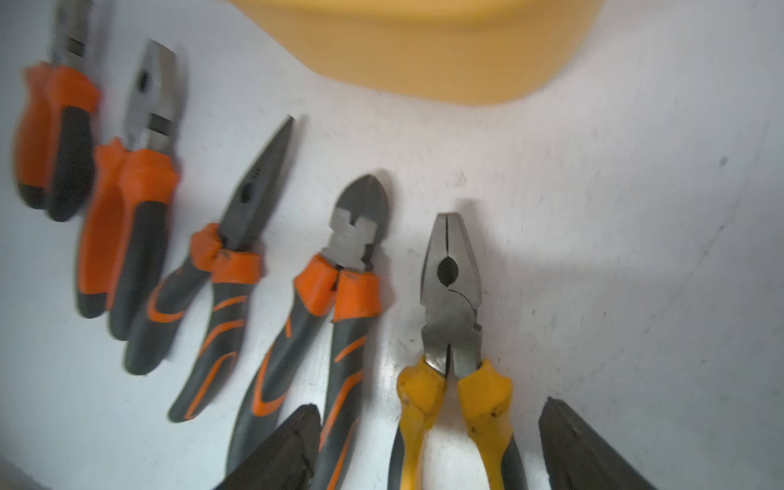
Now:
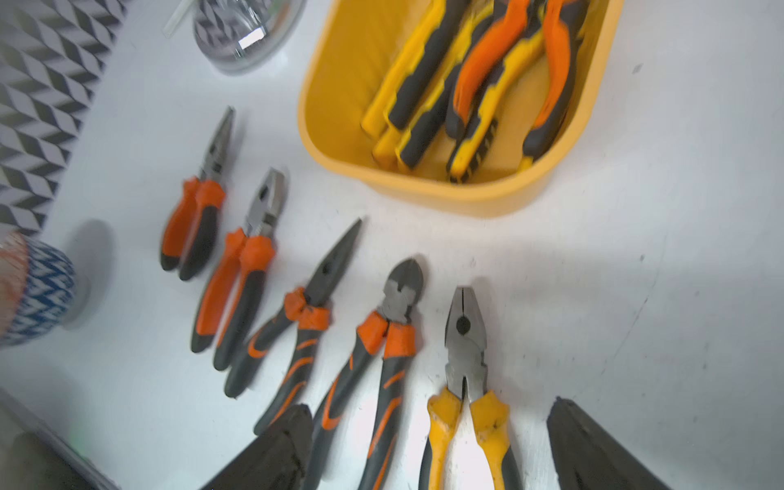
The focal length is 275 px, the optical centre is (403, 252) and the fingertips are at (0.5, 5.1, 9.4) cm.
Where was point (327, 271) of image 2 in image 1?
[248, 198]
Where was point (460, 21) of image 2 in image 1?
out of view
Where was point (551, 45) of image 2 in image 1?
out of view
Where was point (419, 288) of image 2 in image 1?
[382, 220]
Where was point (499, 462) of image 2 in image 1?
[497, 460]
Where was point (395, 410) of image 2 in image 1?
[351, 391]
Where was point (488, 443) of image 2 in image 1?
[484, 435]
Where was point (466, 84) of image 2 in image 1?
out of view
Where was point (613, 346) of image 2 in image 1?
[665, 295]
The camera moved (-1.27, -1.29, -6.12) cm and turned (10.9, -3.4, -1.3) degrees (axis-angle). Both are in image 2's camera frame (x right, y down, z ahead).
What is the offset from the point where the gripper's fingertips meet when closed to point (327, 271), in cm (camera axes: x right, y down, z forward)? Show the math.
In image 1: (248, 198)
Lens distortion: small
Corrected for the turn = (248, 198) rotated by (-10.9, 3.4, 1.3) degrees = (272, 249)
Disparity in x = 272 - 327 = -55 px
Pixels from centre = 272 - 403 = -131 px
Depth = (focal length * move right - pixels from centre * move ahead) / disparity = (275 * (-1.27) - (-131) * (-6.12)) / (-55) = (-349.25 - 801.72) / (-55) = -1150.97 / (-55) = 20.9 cm
Right of the camera = (x - centre x) * depth / focal length = (327 - 403) * 20.9 / 275 = -5.8 cm
Down from the camera = (y - centre y) * depth / focal length = (271 - 252) * 20.9 / 275 = 1.4 cm
From the fingertips = (right, down, depth) - fingertips = (-5.8, 1.4, 20.9) - (0.5, 5.1, 9.4) = (-6.3, -3.7, 11.5) cm
Between the fingers? no
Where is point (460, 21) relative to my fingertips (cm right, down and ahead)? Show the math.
In image 1: out of view, so can't triangulate
Depth ~ 20.8 cm
Right of the camera ~ 4.2 cm
Down from the camera ~ -16.4 cm
From the fingertips = (right, down, depth) - fingertips = (4.2, -16.4, 20.8) - (0.5, 5.1, 9.4) = (3.7, -21.5, 11.4) cm
Between the fingers? no
